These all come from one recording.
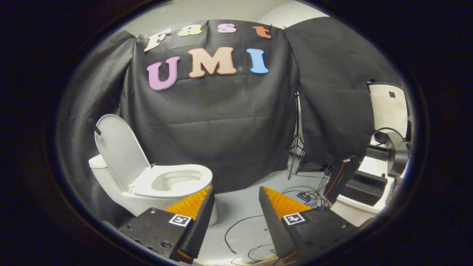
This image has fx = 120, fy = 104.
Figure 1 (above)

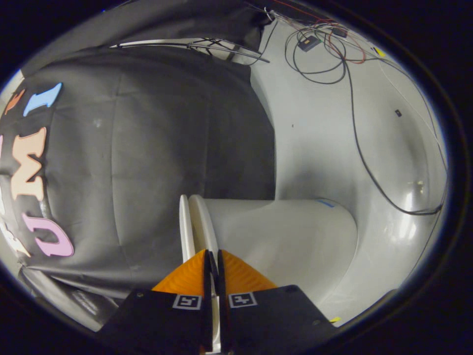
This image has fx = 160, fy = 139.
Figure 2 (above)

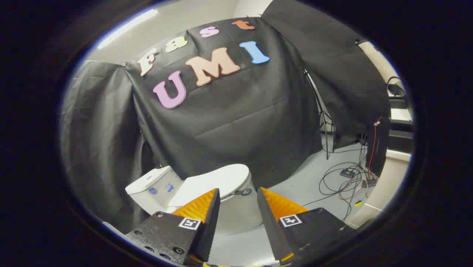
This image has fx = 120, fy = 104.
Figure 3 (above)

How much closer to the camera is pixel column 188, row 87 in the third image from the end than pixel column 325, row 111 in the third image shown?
133 mm
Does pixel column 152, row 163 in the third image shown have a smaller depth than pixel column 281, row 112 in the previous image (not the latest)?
no
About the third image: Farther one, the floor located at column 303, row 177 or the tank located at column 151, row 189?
the floor
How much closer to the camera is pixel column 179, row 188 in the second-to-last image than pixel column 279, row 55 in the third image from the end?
295 mm
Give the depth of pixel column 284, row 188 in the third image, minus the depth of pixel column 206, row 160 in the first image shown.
-118 mm
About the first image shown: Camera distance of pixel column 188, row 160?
766 mm
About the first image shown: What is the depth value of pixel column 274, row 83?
804 mm
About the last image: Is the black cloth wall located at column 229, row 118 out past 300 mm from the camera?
yes
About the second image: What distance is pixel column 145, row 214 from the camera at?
435 mm
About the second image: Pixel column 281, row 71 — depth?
453 mm
